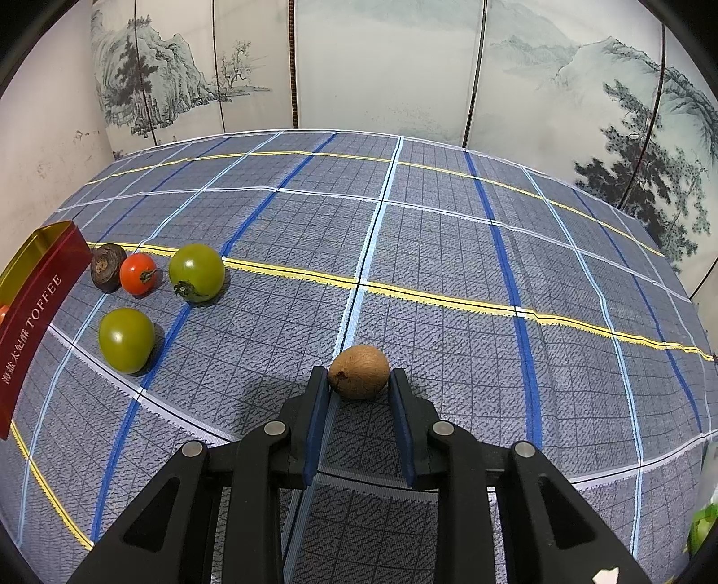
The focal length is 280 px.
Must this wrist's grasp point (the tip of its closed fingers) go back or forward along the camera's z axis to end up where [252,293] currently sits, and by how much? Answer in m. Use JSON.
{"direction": "forward", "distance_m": 0.034}

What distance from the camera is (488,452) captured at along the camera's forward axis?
0.223ft

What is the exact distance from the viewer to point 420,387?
0.127 metres

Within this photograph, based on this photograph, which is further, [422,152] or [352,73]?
[352,73]

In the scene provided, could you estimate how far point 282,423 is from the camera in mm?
79

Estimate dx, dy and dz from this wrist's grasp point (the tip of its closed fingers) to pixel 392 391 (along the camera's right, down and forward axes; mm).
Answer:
(13, -2, -24)

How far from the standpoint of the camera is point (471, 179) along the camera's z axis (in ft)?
0.949

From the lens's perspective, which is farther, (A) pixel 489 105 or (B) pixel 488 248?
(A) pixel 489 105

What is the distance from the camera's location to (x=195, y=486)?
0.050m

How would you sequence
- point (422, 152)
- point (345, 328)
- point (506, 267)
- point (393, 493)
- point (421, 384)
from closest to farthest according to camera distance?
point (393, 493)
point (421, 384)
point (345, 328)
point (506, 267)
point (422, 152)

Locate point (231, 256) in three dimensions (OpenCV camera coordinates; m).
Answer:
(-0.091, -0.036, 0.185)

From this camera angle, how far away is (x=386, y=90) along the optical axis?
56.7 cm

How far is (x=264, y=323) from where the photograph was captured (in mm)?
149

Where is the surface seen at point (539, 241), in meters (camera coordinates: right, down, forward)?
(0.172, -0.060, 0.213)

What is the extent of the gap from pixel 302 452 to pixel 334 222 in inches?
7.02

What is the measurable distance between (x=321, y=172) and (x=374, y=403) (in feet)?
0.823

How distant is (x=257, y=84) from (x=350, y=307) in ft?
3.112

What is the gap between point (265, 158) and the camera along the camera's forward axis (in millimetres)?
314

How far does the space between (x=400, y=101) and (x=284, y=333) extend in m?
0.726

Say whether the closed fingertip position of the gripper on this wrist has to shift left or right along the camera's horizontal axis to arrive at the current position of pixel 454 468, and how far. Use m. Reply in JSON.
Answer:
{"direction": "right", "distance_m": 0.025}

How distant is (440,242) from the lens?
0.657ft

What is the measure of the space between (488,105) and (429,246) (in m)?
0.641

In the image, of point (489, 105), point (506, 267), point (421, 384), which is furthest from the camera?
point (489, 105)

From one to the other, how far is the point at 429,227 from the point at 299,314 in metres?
0.129

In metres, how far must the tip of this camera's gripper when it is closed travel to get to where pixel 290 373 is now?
0.034

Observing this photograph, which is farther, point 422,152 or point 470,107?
point 470,107

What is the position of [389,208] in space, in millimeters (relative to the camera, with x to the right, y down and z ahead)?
(29, -84, 229)
